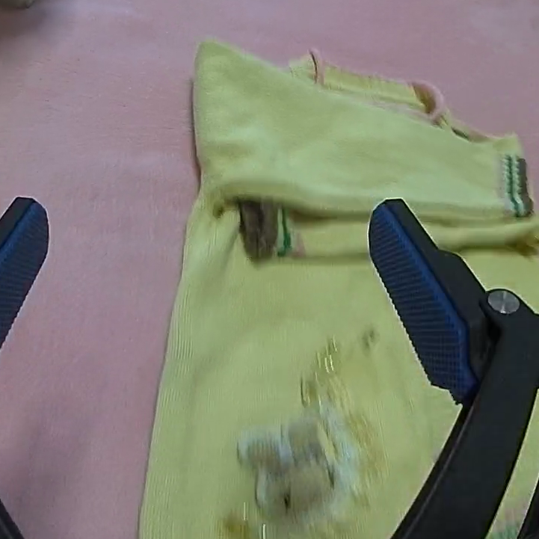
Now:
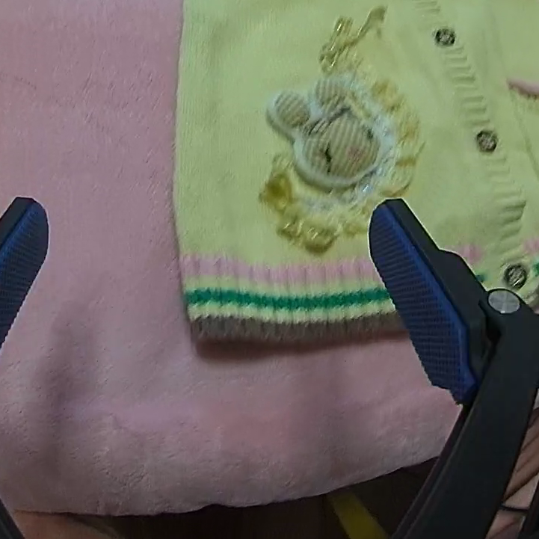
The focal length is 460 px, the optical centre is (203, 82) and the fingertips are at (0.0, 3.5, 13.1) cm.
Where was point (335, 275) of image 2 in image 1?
out of view
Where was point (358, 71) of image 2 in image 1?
[336, 400]
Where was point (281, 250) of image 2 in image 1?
out of view
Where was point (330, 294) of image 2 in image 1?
out of view
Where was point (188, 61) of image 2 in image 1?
[166, 403]
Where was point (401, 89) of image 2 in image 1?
[374, 420]
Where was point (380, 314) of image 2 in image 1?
out of view
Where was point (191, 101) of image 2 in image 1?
[165, 447]
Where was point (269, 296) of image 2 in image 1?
out of view
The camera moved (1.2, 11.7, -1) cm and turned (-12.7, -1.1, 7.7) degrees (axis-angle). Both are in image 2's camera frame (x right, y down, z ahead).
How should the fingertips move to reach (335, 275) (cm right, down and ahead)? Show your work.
In image 1: out of view, so can't triangulate
Estimated depth ≈ 16.7 cm
Right of the camera ≈ 5.3 cm
Down from the camera ≈ 7.7 cm
From the fingertips = (right, down, depth) − fingertips = (5.3, 7.7, 16.7) − (0.0, 3.5, 13.1) = (5.3, 4.2, 3.6) cm
Would the fingertips close on that exact spot? no
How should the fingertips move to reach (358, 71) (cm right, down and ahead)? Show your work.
In image 1: (336, 400)
Lens distortion: too large to triangulate
Estimated depth ≈ 23.2 cm
Right of the camera ≈ 8.1 cm
Down from the camera ≈ -0.6 cm
From the fingertips = (right, down, depth) − fingertips = (8.1, -0.6, 23.2) − (0.0, 3.5, 13.1) = (8.1, -4.1, 10.1) cm
Would the fingertips close on that exact spot? no
